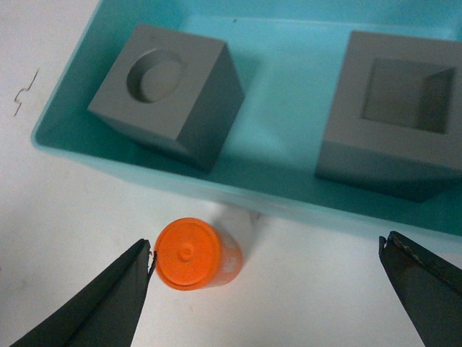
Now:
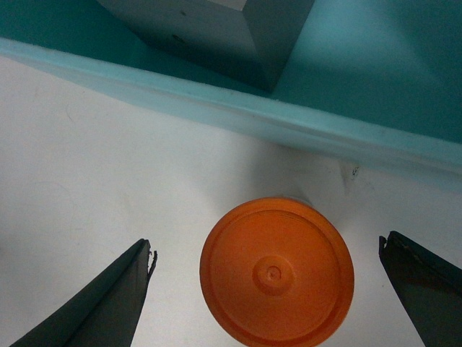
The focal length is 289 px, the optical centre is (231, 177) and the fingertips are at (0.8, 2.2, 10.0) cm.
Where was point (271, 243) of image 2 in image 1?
[186, 239]
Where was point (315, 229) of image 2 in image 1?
[205, 231]
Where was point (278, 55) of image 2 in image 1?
[208, 154]
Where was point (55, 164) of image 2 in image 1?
[73, 220]
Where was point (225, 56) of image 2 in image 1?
[180, 156]
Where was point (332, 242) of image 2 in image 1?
[211, 236]
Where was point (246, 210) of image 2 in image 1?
[176, 223]
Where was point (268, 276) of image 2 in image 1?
[184, 254]
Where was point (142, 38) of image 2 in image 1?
[139, 145]
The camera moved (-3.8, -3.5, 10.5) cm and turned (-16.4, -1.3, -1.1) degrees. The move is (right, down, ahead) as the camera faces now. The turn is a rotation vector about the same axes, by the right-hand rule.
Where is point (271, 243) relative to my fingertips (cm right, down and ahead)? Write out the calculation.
In image 1: (186, 239)
Lens distortion: small
Corrected for the turn = (186, 239) rotated by (16.4, 1.3, 1.1) degrees = (193, 154)
Shift in y = 154 - 243 = -89 px
Pixels from centre = 154 - 177 = -23 px
Depth = (focal length * move down - pixels from centre * move ahead) / shift = (289 * (-3.5) - (-23) * 10.5) / (-89) = (-1011.5 - (-241.5)) / (-89) = -770 / (-89) = 8.7 cm
Right of the camera = (x - centre x) * depth / focal length = (271 - 231) * 8.7 / 289 = 1.2 cm
Down from the camera = (y - centre y) * depth / focal length = (243 - 177) * 8.7 / 289 = 2.0 cm
Offset = (right, down, depth) - fingertips = (1.2, 2.0, 8.7) - (0.8, 2.2, 10.0) = (0.4, -0.2, -1.3) cm
Between the fingers? yes
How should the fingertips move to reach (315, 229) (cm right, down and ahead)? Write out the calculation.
In image 1: (205, 231)
Lens distortion: small
Corrected for the turn = (205, 231) rotated by (16.4, 1.3, 1.1) degrees = (212, 147)
Shift in x = 212 - 315 = -103 px
Pixels from centre = 212 - 231 = -19 px
Depth = (focal length * move right - pixels from centre * move ahead) / shift = (289 * (-3.8) - (-19) * 10.5) / (-103) = (-1098.2 - (-199.5)) / (-103) = -898.7 / (-103) = 8.7 cm
Right of the camera = (x - centre x) * depth / focal length = (315 - 231) * 8.7 / 289 = 2.5 cm
Down from the camera = (y - centre y) * depth / focal length = (229 - 177) * 8.7 / 289 = 1.6 cm
Offset = (right, down, depth) - fingertips = (2.5, 1.6, 8.7) - (0.8, 2.2, 10.0) = (1.7, -0.6, -1.3) cm
Between the fingers? maybe
